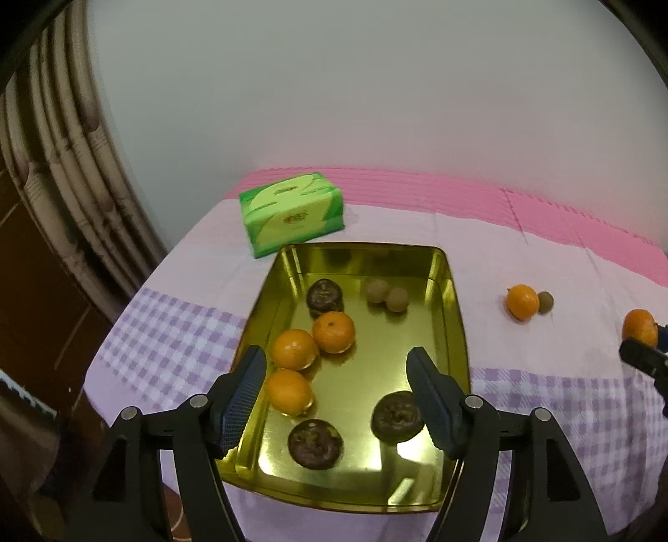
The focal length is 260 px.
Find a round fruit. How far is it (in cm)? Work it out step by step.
Location: (332, 328)
Opposite edges: (312, 332), (355, 332)
Size in pixels = 355 - 312 = 43 px
Actual size ≈ 3.7 cm
Depth = focal length * actual size / size in pixels = 260 * 3.7 / 43 = 22.4 cm
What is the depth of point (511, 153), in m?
0.364
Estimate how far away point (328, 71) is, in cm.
36.2
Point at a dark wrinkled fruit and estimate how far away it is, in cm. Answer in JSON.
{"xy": [314, 443], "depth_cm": 15.6}
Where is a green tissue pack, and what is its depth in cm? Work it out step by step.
Location: (302, 207)
Opposite edges: (245, 226), (342, 195)
Size in pixels = sqrt((342 - 245)^2 + (226 - 195)^2) = 102 px
Actual size ≈ 13.0 cm
Depth = focal length * actual size / size in pixels = 260 * 13.0 / 102 = 33.1 cm
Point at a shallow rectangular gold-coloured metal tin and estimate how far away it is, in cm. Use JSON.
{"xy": [374, 477], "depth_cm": 15.4}
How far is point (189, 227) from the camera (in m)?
0.825
